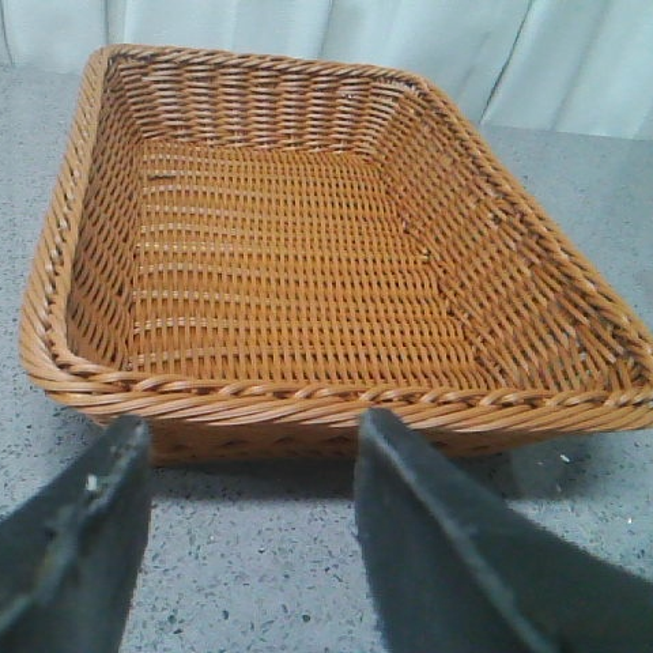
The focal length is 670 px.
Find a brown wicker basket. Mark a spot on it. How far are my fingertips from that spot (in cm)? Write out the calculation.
Where the fingertips would meet: at (250, 490), depth ≈ 11.6 cm
Brown wicker basket: at (289, 245), depth ≈ 39.5 cm
Forward = object depth − fingertip depth = 39.5 − 11.6 = 27.9 cm
Right of the fingertips ≈ 2.2 cm
Down from the fingertips ≈ -6.5 cm
Straight-line distance = √(forward² + right² + down²) = √(27.9² + 2.2² + (-6.5)²) = 28.7 cm
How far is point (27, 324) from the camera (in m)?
0.225
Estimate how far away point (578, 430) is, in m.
0.233
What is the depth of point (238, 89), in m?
0.476
